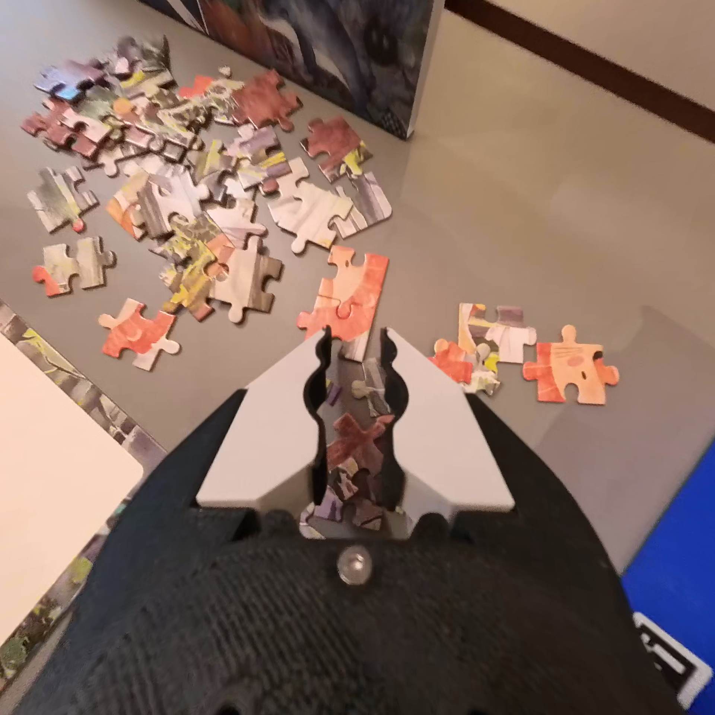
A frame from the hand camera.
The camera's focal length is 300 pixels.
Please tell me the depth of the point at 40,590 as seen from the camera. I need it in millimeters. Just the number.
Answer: 151
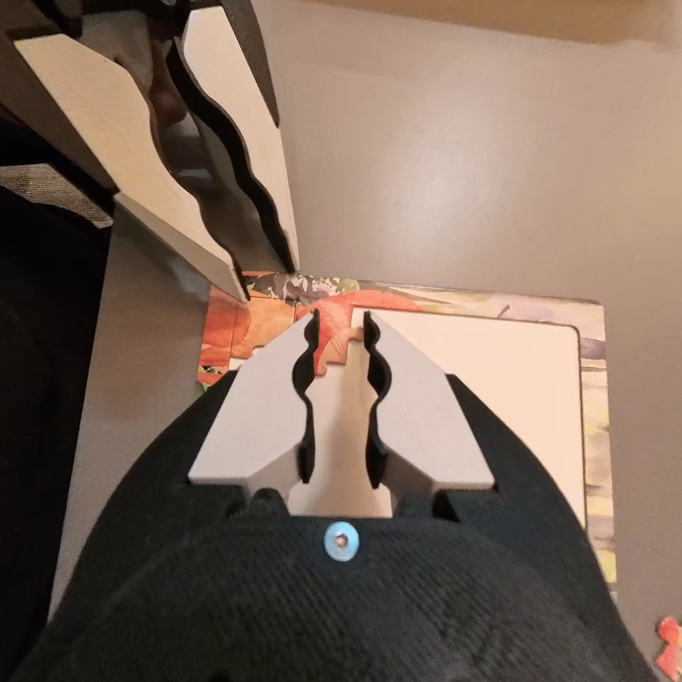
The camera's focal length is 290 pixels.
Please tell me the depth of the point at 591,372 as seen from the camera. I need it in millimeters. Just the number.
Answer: 156
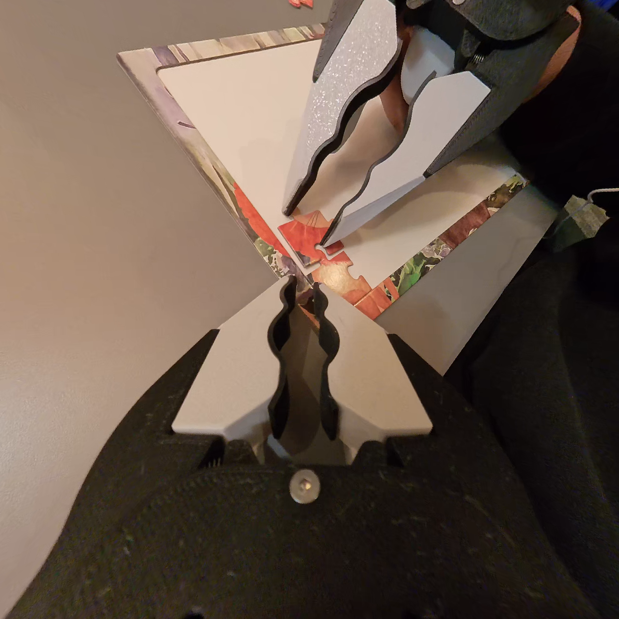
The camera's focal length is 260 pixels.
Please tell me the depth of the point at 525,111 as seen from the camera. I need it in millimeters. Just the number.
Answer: 223
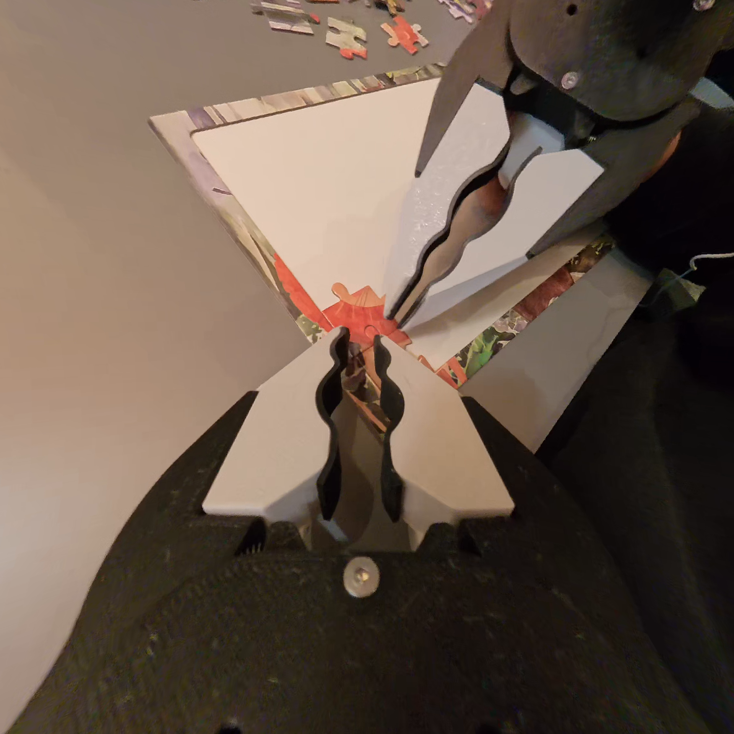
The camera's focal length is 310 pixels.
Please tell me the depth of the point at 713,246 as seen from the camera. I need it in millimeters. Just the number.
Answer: 227
